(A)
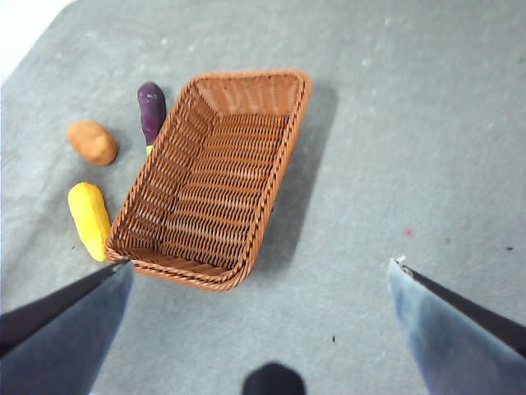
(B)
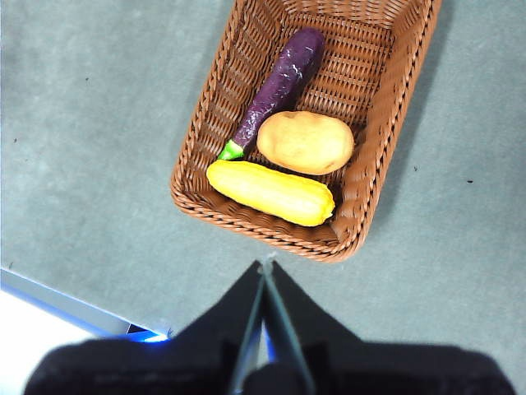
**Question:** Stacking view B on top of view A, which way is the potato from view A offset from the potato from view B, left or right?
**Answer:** Left.

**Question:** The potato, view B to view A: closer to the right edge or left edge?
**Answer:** Left edge.

